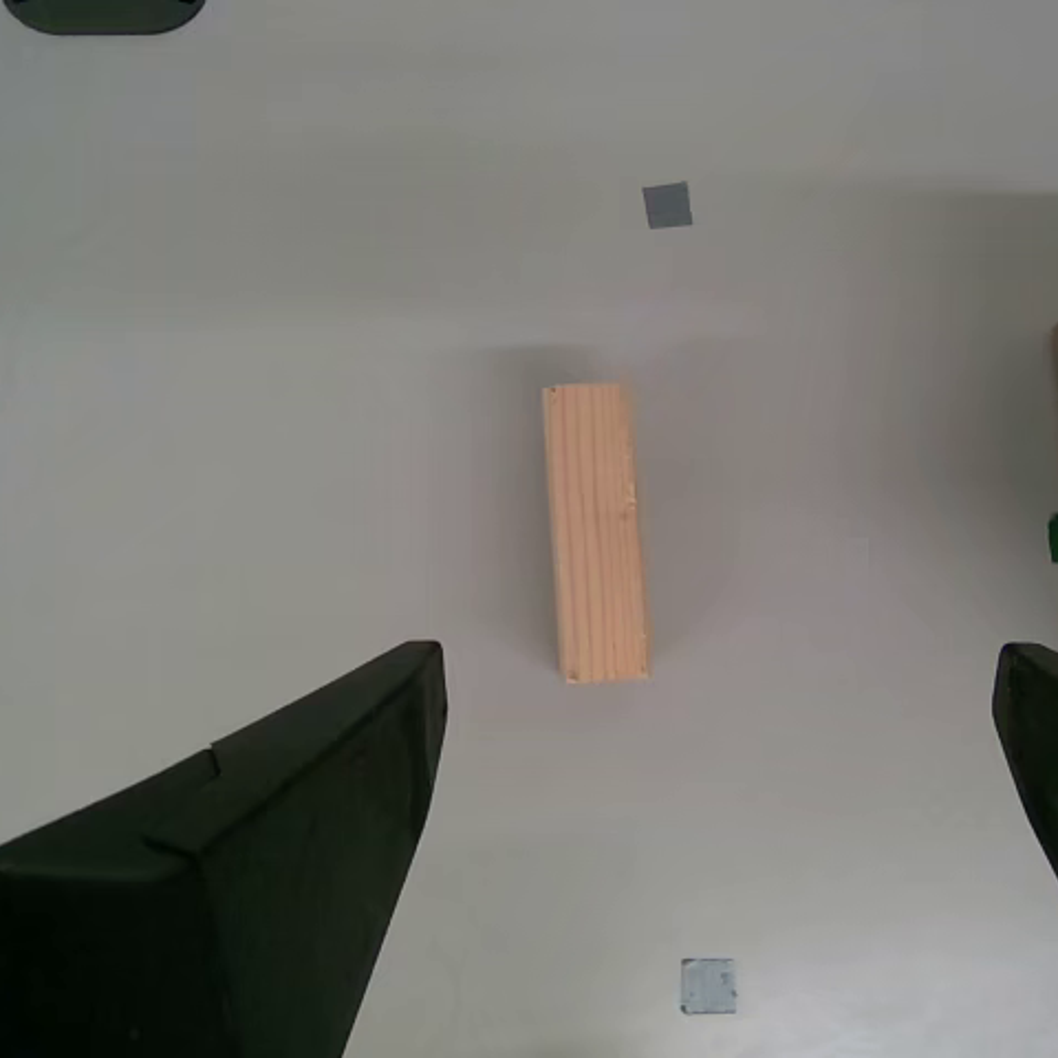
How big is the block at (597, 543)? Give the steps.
Physical span ≈ 12.2 cm
Edges: (587, 384), (606, 679)
Span in pixels = √((606 − 587)² + (679 − 384)²) = 296 px
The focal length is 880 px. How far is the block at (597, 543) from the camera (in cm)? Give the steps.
Depth = focal length × physical span ÷ span in pixels = 880 × 12.2 ÷ 296 = 36.3 cm
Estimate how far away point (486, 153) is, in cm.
43.5
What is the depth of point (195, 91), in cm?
43.0
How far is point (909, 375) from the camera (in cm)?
43.6
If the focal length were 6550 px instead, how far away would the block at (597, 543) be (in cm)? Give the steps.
Depth = focal length × physical span ÷ span in pixels = 6550 × 12.2 ÷ 296 = 270.0 cm
